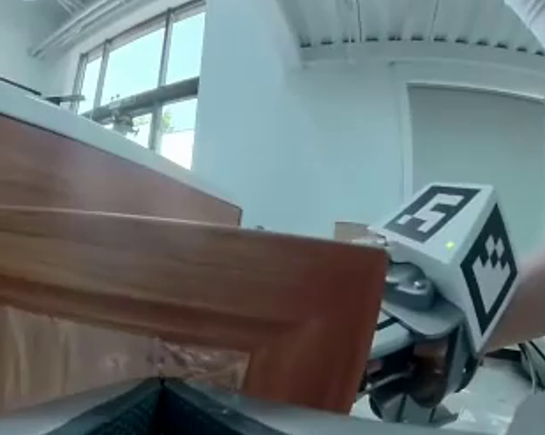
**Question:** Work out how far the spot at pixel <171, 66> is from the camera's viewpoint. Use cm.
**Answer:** 415.0cm

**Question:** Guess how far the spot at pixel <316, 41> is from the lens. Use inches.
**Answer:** 122.5in

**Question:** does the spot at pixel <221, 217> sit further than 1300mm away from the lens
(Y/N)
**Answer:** N

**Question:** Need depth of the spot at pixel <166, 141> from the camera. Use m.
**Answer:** 4.022m

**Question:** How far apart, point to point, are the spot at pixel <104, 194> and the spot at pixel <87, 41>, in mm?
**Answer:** 6877mm

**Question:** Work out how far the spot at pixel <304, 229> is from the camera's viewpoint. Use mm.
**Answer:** 3115mm

